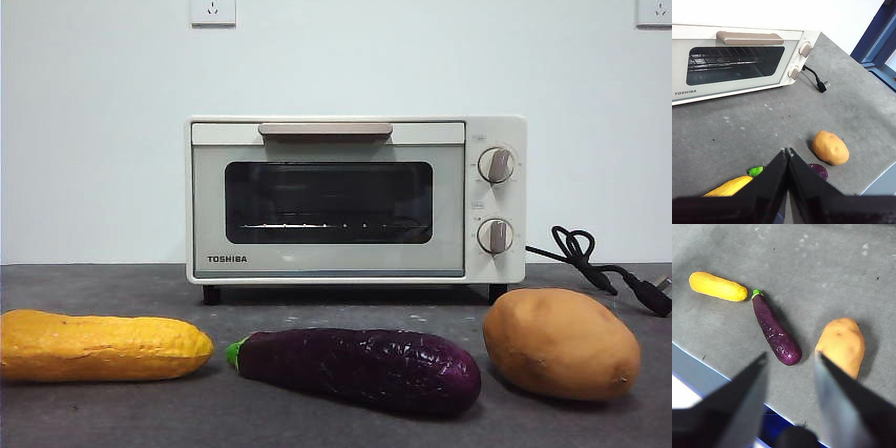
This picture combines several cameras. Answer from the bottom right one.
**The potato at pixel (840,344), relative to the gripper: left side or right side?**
Right

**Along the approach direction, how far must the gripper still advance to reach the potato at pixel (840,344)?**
18.4 cm

